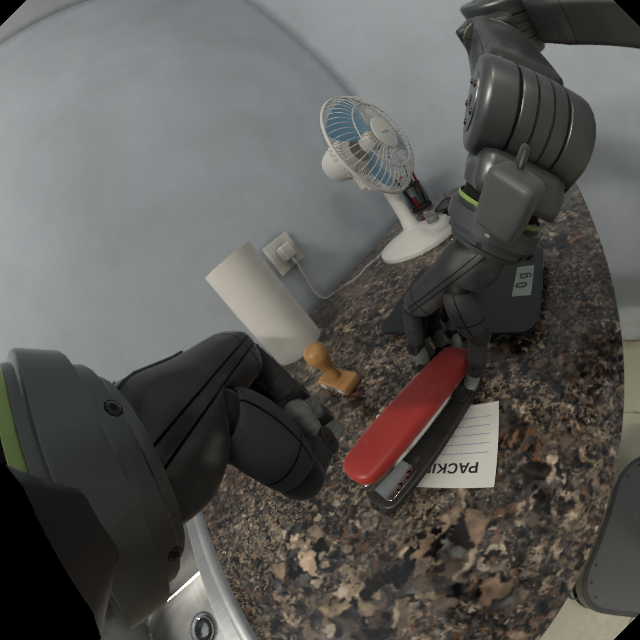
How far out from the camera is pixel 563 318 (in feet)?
0.59

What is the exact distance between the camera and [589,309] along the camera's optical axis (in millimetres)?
160

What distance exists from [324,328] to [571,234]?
0.48 meters

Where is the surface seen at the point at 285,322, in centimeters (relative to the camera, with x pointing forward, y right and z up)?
(47.3, -6.3, -0.5)

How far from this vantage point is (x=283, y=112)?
65.0 cm

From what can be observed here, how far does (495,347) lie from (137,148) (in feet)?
2.61

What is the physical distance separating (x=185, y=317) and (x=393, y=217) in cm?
76.6

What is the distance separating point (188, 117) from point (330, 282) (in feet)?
2.06

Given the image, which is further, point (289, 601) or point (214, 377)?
point (289, 601)

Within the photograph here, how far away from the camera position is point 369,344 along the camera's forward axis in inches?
15.19

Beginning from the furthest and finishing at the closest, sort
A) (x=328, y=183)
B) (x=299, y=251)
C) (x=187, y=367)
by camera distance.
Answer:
(x=328, y=183) → (x=299, y=251) → (x=187, y=367)

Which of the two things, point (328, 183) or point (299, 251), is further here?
point (328, 183)

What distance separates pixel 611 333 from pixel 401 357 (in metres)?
0.25

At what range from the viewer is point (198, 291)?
532mm

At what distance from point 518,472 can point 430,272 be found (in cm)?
16.1

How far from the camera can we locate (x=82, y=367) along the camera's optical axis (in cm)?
4.0

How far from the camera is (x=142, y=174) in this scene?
448 millimetres

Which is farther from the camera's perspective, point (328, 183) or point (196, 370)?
point (328, 183)

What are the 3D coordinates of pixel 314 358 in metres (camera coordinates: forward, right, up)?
(0.312, -0.007, -0.046)

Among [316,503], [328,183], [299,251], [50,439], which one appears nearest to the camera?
[50,439]

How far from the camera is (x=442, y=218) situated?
0.51 meters

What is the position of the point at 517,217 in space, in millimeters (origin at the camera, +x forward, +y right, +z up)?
(63, 64, 33)

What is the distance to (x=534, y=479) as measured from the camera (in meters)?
0.11
